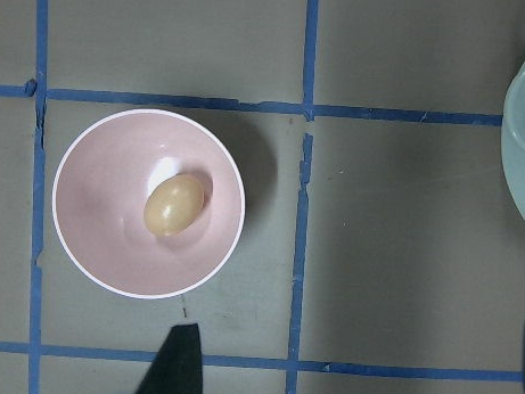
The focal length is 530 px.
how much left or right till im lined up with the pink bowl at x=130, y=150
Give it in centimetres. left by 17.6
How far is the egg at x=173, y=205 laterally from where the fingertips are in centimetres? left by 13.3
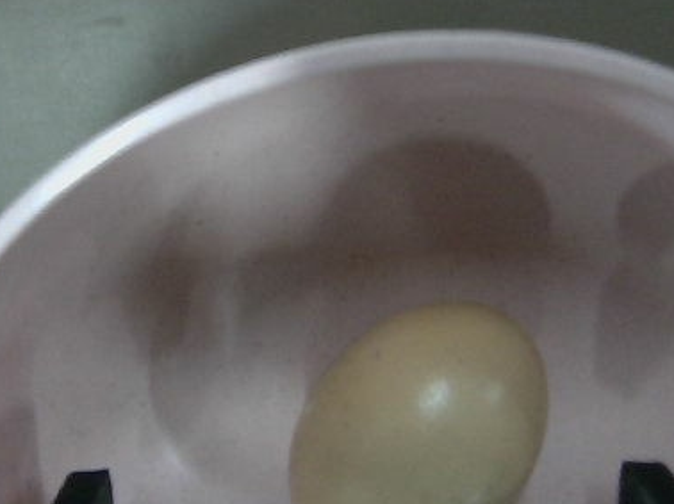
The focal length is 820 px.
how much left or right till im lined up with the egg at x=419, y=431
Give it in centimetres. right by 1.0
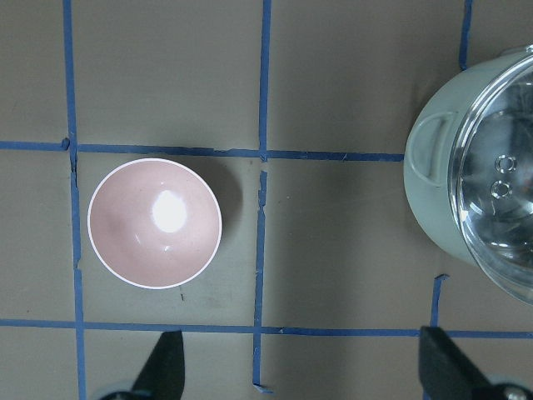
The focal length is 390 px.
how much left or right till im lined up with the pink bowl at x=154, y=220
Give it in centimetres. left by 15.8
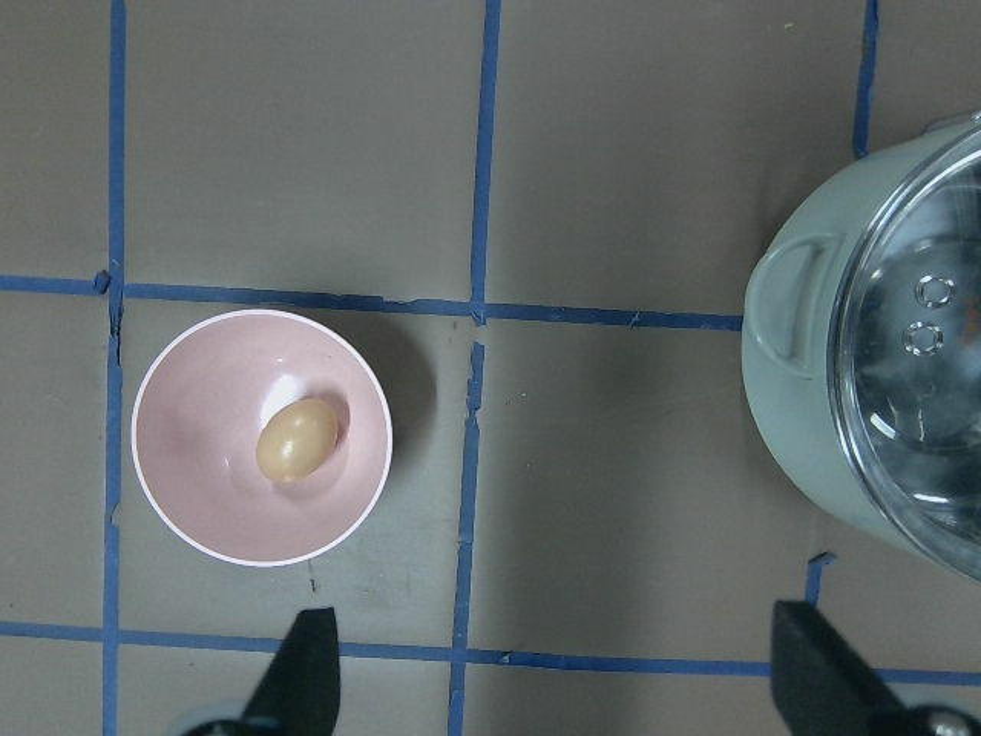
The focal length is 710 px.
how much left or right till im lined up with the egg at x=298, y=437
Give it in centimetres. left by 13.4
